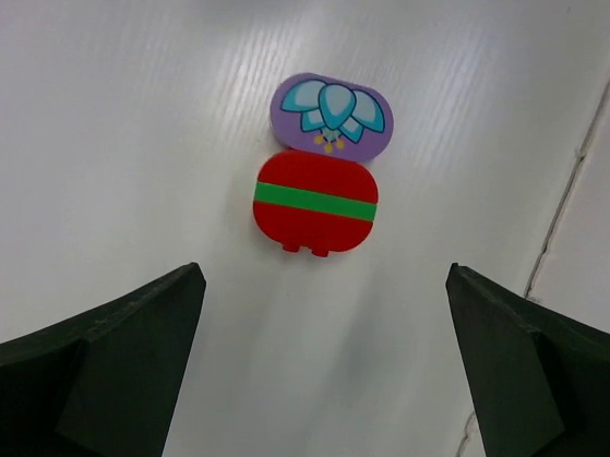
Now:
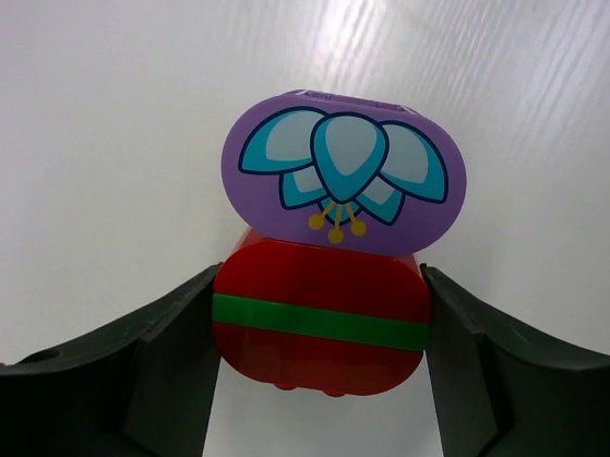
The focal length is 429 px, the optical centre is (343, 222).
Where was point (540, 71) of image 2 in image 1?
[443, 60]
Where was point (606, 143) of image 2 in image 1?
[485, 110]
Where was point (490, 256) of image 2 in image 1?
[416, 188]
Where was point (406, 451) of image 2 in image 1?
[360, 348]
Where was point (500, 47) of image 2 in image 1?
[417, 43]
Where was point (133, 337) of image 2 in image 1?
on the gripper
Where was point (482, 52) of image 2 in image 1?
[407, 46]
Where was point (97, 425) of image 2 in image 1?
on the gripper
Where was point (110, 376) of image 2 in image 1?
on the gripper
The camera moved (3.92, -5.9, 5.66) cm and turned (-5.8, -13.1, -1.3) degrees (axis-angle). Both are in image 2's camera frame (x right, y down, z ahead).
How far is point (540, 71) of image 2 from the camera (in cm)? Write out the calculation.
Match in image 1: (443, 60)
Lens distortion: small
Without the rotation = (443, 60) rotated by (5.8, 13.1, 1.3) degrees = (567, -5)
Shift in y = -5 - 71 = -76 px
Pixels from centre = -5 - 222 = -227 px
Depth = (focal length * move down - pixels from centre * move ahead) / shift = (429 * (-5.9) - (-227) * 5.66) / (-76) = (-2531.1 - (-1284.82)) / (-76) = -1246.28 / (-76) = 16.4 cm
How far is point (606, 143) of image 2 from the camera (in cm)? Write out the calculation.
Match in image 1: (485, 110)
Lens distortion: small
Without the rotation = (485, 110) rotated by (5.8, 13.1, 1.3) degrees = (616, 51)
Shift in y = 51 - 143 = -92 px
Pixels from centre = 51 - 222 = -171 px
Depth = (focal length * move down - pixels from centre * move ahead) / shift = (429 * (-5.9) - (-171) * 5.66) / (-92) = (-2531.1 - (-967.86)) / (-92) = -1563.24 / (-92) = 17.0 cm
